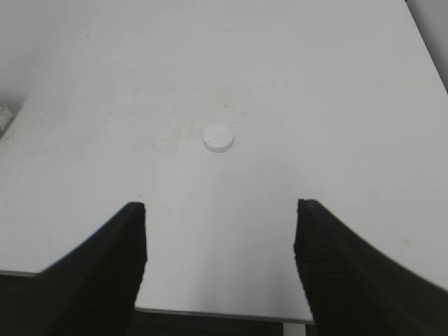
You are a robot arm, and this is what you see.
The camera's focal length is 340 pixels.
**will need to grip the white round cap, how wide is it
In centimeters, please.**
3.8

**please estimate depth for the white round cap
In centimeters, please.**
43.8

